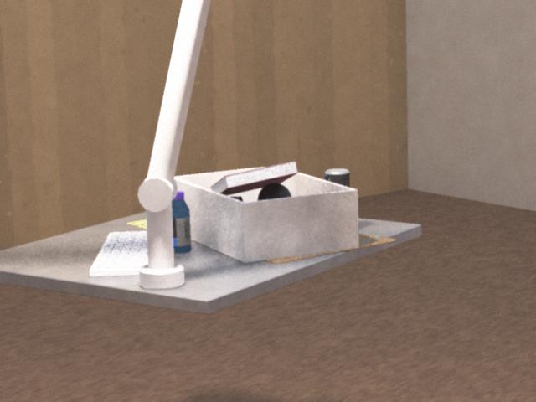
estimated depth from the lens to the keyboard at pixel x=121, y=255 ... 319 cm
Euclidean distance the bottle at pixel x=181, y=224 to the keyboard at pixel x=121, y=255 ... 15 cm
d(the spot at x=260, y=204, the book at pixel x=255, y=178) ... 13 cm
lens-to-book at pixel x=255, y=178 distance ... 326 cm
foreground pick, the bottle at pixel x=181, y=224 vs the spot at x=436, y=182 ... the bottle at pixel x=181, y=224
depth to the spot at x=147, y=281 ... 296 cm
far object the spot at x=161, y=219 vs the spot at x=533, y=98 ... the spot at x=533, y=98
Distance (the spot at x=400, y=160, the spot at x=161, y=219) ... 495 cm
